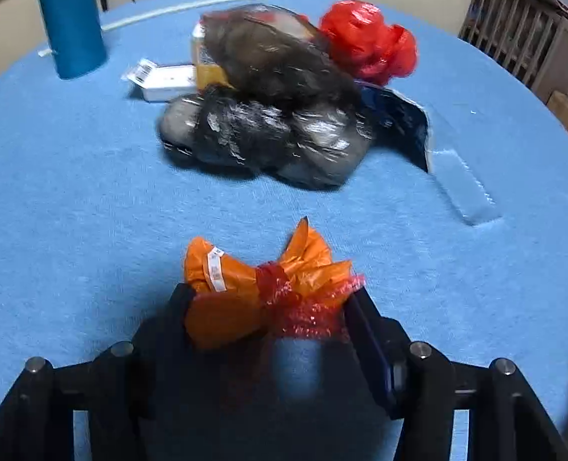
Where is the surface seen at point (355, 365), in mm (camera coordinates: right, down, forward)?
(32, 59, 124)

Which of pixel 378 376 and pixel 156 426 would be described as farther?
pixel 156 426

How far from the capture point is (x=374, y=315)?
9.5cm

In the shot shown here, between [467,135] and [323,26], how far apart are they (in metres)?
0.174

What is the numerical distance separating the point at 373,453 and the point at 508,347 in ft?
0.315

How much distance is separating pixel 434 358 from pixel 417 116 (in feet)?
0.470

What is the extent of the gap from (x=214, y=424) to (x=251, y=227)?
9.9 centimetres

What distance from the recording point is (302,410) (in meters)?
0.111

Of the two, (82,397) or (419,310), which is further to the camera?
(419,310)

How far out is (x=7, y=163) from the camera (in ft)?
0.552

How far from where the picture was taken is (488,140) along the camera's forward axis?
0.239 metres

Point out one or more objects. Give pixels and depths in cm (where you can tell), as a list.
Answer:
- blue round table (43, 194): 15.7 cm
- white box (163, 79): 21.1 cm
- red bag (369, 39): 14.6 cm
- clear plastic package (469, 189)

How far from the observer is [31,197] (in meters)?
0.154

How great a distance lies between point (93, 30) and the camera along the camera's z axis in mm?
225

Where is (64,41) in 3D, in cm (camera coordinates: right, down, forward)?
(-22.3, -19.1, 21.0)

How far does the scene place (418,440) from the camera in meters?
0.048

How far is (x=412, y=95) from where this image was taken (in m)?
0.263

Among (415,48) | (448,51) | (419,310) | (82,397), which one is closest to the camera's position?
(82,397)
